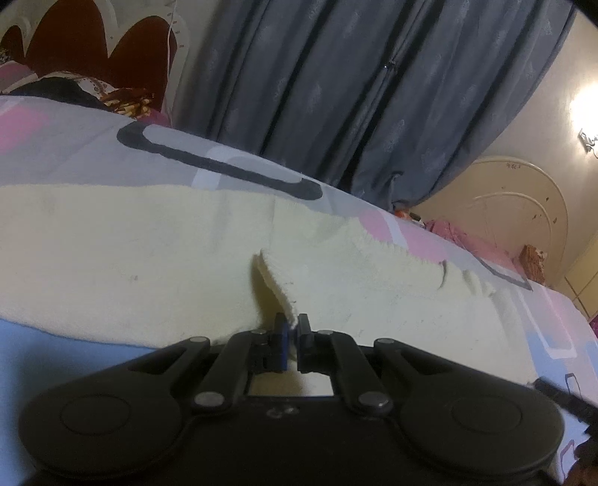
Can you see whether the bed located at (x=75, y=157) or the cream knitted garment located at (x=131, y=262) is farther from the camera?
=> bed
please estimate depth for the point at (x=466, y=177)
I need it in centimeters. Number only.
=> 118
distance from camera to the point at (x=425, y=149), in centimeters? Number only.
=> 104
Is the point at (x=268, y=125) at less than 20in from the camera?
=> no
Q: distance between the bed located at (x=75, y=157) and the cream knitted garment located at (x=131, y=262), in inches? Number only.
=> 6
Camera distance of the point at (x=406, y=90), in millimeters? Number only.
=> 907
